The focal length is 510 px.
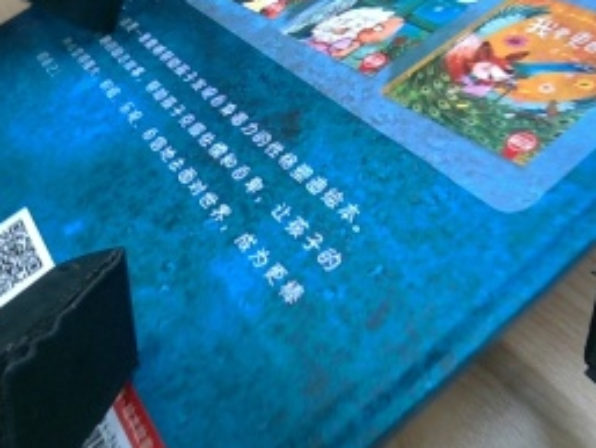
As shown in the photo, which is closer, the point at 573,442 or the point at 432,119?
the point at 573,442

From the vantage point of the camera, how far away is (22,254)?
14.0cm

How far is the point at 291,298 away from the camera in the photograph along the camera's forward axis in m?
0.115

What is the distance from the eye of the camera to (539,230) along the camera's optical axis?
4.24 inches

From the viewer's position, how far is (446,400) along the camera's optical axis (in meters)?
0.124

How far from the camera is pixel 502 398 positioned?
4.77 inches

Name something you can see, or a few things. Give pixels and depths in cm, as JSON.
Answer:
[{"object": "cover", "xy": [291, 168], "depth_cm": 13.9}]

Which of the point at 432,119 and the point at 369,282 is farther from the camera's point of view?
the point at 432,119

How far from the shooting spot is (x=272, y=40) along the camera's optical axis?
6.99 inches

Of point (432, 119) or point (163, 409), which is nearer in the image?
point (163, 409)

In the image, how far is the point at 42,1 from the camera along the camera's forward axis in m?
0.163

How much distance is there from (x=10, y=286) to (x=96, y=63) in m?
0.102

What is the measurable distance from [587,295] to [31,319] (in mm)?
129

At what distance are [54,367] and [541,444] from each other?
10.5cm

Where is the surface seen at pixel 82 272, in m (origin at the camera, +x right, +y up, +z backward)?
(-0.033, -0.008, -0.079)

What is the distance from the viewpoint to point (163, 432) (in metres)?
0.104

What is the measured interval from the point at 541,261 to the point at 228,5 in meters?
0.154

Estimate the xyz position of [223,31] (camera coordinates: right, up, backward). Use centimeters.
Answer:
(-2.7, 7.1, -18.8)
